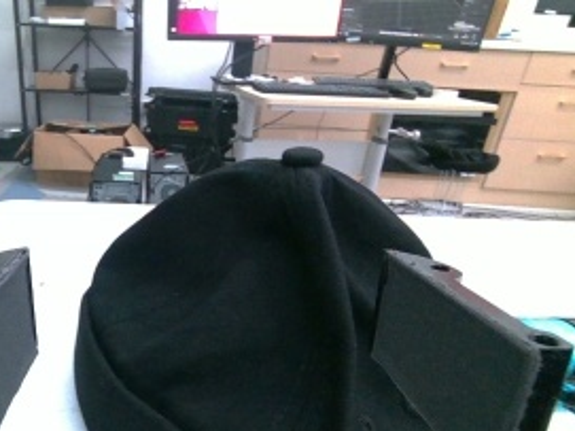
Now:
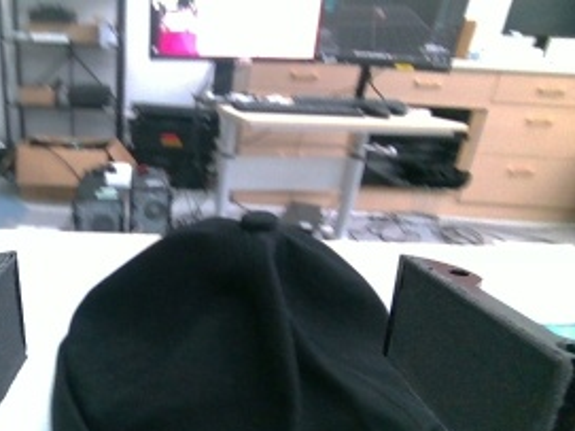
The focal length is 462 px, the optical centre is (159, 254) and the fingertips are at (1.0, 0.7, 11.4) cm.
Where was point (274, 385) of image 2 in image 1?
[324, 327]
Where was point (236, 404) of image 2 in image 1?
[280, 349]
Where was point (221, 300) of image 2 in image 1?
[260, 244]
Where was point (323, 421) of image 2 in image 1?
[373, 370]
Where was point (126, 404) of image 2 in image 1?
[158, 352]
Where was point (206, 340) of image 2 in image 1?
[245, 285]
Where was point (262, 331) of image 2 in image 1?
[309, 271]
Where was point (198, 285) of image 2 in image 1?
[233, 229]
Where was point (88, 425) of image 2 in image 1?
[116, 373]
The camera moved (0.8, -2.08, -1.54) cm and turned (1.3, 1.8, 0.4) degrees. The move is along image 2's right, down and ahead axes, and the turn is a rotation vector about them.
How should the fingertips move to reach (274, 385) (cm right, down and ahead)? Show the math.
Same point in image 1: (324, 327)
Lens distortion: small
Without the rotation = (324, 327) rotated by (-1.3, -1.8, -0.4) degrees = (309, 336)
Shift in y = 336 - 385 = -49 px
Pixels from centre = 336 - 254 = 82 px
Depth = (focal length * move down - pixels from centre * move ahead) / shift = (462 * (-2.08) - 82 * (-1.54)) / (-49) = (-960.96 - (-126.28)) / (-49) = -834.68 / (-49) = 17.0 cm
Right of the camera = (x - centre x) * depth / focal length = (274 - 159) * 17.0 / 462 = 4.2 cm
Down from the camera = (y - centre y) * depth / focal length = (385 - 254) * 17.0 / 462 = 4.8 cm
From the fingertips = (right, down, depth) - fingertips = (4.2, 4.8, 17.0) - (1.0, 0.7, 11.4) = (3.2, 4.1, 5.6) cm
Between the fingers? no
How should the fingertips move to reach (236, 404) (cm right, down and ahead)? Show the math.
Same point in image 1: (280, 349)
Lens distortion: small
Without the rotation = (280, 349) rotated by (-1.3, -1.8, -0.4) degrees = (266, 358)
Shift in y = 358 - 404 = -46 px
Pixels from centre = 358 - 254 = 104 px
Depth = (focal length * move down - pixels from centre * move ahead) / shift = (462 * (-2.08) - 104 * (-1.54)) / (-46) = (-960.96 - (-160.16)) / (-46) = -800.8 / (-46) = 17.4 cm
Right of the camera = (x - centre x) * depth / focal length = (236 - 159) * 17.4 / 462 = 2.9 cm
Down from the camera = (y - centre y) * depth / focal length = (404 - 254) * 17.4 / 462 = 5.6 cm
From the fingertips = (right, down, depth) - fingertips = (2.9, 5.6, 17.4) - (1.0, 0.7, 11.4) = (1.9, 4.9, 6.0) cm
Between the fingers? no
